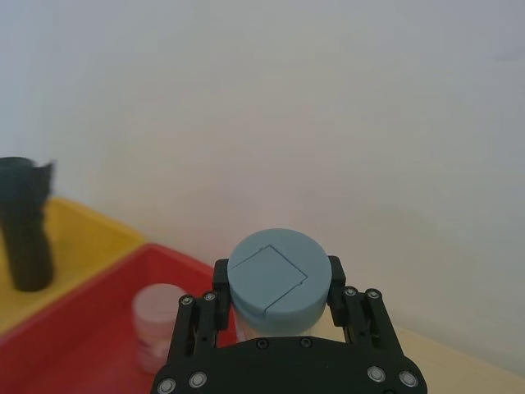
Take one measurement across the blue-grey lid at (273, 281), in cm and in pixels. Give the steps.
Physical size ≈ 4.7 cm
Endpoints: (229, 281), (330, 281)
Size in the image = 330 - 229 = 101 px
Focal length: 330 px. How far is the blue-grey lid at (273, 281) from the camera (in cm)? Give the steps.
Depth = focal length · physical size / size in the image = 330 · 4.7 / 101 = 15.4 cm
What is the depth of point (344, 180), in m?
0.358
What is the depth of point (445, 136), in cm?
30.1
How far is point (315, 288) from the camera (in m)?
0.146
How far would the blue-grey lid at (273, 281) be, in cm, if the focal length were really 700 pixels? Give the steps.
Depth = focal length · physical size / size in the image = 700 · 4.7 / 101 = 32.6 cm
